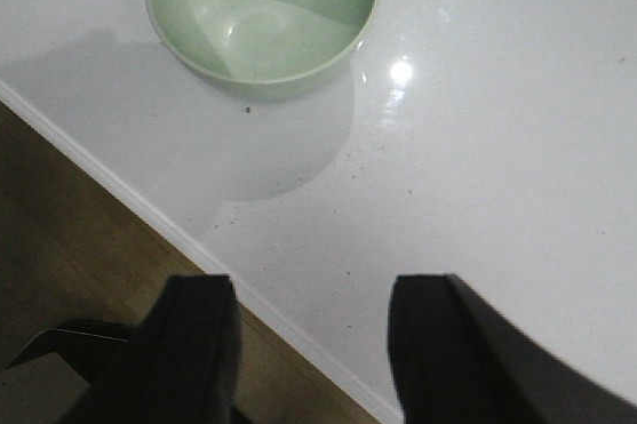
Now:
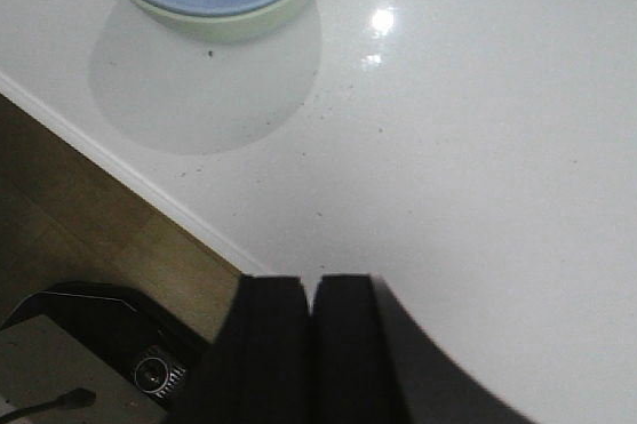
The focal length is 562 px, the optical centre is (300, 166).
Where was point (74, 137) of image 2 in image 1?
[113, 185]
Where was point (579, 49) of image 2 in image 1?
[606, 122]
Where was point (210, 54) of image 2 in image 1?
[248, 110]
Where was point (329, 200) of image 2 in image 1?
[358, 259]
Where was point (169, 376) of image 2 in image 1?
hidden
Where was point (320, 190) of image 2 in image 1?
[349, 248]
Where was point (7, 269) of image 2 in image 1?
[21, 303]
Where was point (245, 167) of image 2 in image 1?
[276, 222]
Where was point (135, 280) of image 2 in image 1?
hidden
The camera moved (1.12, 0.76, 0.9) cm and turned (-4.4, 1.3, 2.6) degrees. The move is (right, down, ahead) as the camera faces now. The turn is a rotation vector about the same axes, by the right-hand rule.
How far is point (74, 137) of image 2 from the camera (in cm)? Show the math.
Same point in image 1: (113, 185)
Lens distortion: small
Corrected for the turn = (113, 185) rotated by (4.4, -1.3, -2.6) degrees = (99, 151)
Disparity in x = 99 − 74 = 25 px
Pixels from centre = 99 − 300 = -201 px
Depth = (focal length × move right − pixels from centre × move ahead) / disparity = (562 × 1.12 − (-201) × 0.9) / 25 = (629.44 − (-180.9)) / 25 = 810.34 / 25 = 32.4 cm
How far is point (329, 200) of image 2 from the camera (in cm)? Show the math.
Same point in image 1: (358, 259)
Lens distortion: small
Corrected for the turn = (358, 259) rotated by (4.4, -1.3, -2.6) degrees = (348, 213)
Disparity in x = 348 − 329 = 19 px
Pixels from centre = 348 − 300 = 48 px
Depth = (focal length × move right − pixels from centre × move ahead) / disparity = (562 × 1.12 − 48 × 0.9) / 19 = (629.44 − 43.2) / 19 = 586.24 / 19 = 30.9 cm
